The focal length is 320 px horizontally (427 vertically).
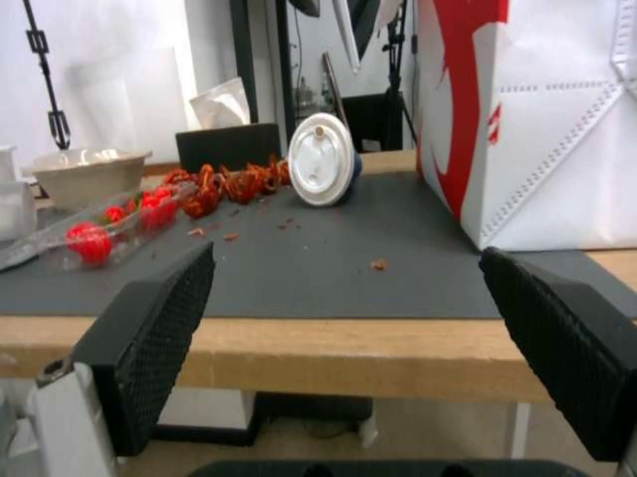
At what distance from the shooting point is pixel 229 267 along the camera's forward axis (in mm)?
300

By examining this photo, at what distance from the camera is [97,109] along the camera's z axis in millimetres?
888

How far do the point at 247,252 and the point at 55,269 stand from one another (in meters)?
0.201

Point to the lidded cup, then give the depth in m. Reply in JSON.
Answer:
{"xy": [324, 159], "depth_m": 0.414}

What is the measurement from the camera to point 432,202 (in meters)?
0.405

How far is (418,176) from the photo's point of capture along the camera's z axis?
0.535 meters

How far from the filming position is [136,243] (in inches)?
13.83

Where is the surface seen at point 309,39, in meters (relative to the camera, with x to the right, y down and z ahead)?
(-0.079, -1.216, 2.592)

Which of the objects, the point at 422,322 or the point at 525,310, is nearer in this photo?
the point at 525,310

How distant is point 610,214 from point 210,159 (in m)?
0.717

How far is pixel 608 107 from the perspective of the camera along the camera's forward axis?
235mm

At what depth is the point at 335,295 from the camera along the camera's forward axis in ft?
0.784

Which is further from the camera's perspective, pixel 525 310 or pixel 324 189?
pixel 324 189

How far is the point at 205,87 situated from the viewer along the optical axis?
0.876m

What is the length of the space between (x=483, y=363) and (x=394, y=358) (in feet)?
0.150

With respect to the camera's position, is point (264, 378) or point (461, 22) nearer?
point (264, 378)

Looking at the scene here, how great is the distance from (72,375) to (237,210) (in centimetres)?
40.2

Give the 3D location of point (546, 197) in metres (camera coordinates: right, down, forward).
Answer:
(0.178, -0.025, 0.249)
